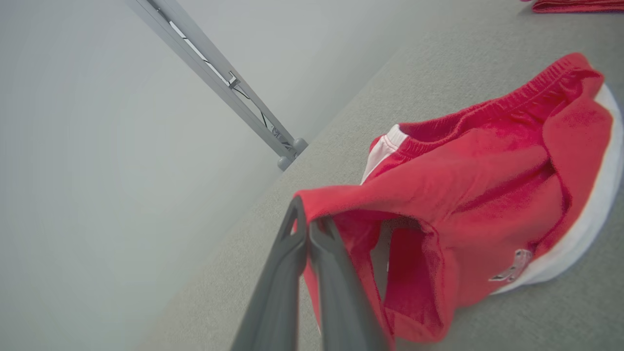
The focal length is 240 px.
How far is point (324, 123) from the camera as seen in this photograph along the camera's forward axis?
0.748m

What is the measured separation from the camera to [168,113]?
0.530 m

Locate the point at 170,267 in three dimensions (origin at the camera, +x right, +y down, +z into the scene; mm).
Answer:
(-410, 233, 686)

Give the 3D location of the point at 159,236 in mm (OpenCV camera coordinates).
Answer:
(-408, 131, 633)

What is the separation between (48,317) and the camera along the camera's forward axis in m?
0.569

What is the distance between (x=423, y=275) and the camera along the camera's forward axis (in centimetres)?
19.2

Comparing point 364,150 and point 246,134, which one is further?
point 246,134

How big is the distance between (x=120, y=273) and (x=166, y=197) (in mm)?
251

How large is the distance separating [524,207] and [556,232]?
24 millimetres

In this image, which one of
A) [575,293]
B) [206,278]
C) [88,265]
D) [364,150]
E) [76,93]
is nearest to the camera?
[575,293]

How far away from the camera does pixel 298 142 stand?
0.733 m

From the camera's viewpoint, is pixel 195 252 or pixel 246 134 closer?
pixel 246 134

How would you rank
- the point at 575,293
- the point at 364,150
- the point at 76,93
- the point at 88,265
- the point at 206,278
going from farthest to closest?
1. the point at 88,265
2. the point at 76,93
3. the point at 206,278
4. the point at 364,150
5. the point at 575,293

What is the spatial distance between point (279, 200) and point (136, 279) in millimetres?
557

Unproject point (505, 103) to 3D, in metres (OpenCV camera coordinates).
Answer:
(0.182, -0.079, 0.218)

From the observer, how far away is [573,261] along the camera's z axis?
0.488ft

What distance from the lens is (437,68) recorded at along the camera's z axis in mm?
353

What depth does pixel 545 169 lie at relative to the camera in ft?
0.583

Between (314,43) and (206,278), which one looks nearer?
(206,278)

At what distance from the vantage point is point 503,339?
0.161 m

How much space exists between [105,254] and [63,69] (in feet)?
1.404

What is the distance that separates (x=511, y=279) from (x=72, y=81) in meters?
0.701

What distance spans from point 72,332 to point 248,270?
0.704m
